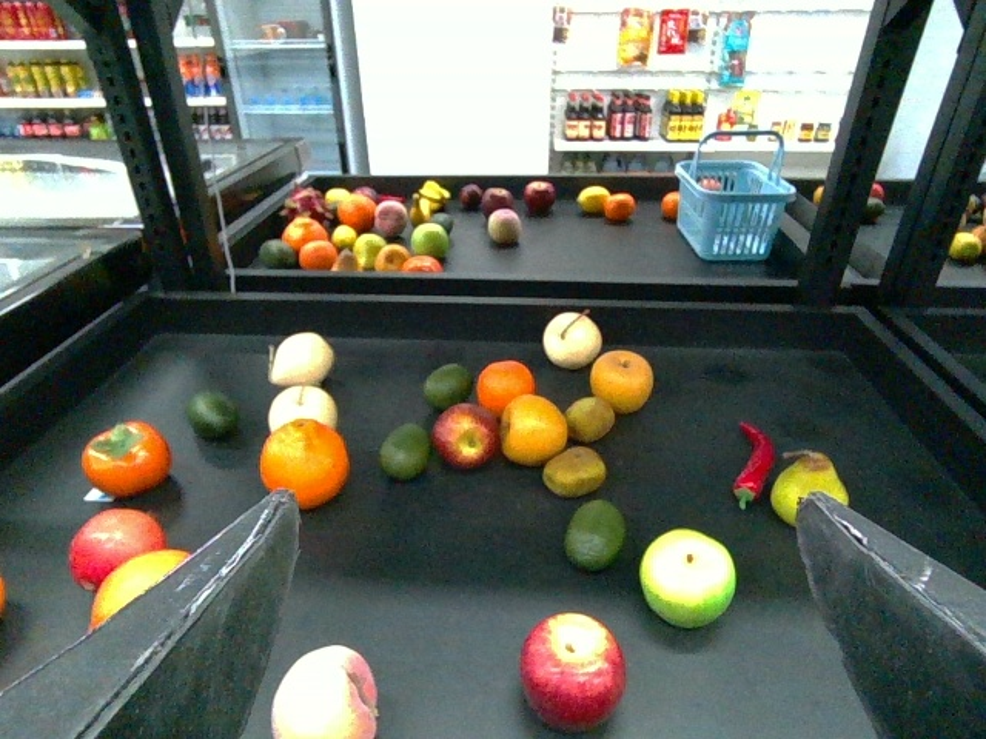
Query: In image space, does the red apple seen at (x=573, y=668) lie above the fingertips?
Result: no
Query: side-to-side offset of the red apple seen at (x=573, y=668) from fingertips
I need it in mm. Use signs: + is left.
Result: -52
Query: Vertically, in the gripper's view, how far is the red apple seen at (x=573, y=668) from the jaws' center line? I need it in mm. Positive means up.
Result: -354
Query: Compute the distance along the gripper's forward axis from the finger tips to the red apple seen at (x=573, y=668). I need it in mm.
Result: 215
